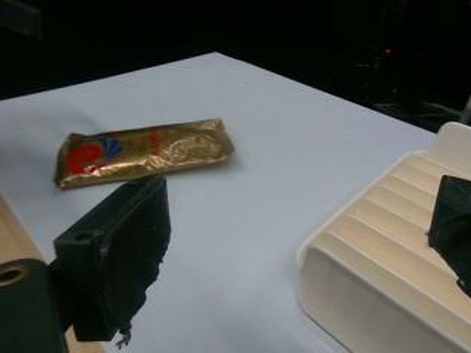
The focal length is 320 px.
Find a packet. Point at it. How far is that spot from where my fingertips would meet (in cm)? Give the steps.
Where the fingertips would meet: pixel (292, 194), depth ≈ 11.2 cm
Packet: pixel (115, 156), depth ≈ 35.7 cm
Ahead = object depth − fingertip depth = 35.7 − 11.2 = 24.5 cm
Right of the fingertips ≈ -17.9 cm
Down from the fingertips ≈ -2.8 cm
Distance = √(ahead² + right² + down²) = √(24.5² + (-17.9)² + (-2.8)²) = 30.5 cm
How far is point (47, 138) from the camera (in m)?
0.423
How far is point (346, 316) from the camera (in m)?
0.198
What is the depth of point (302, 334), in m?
0.232
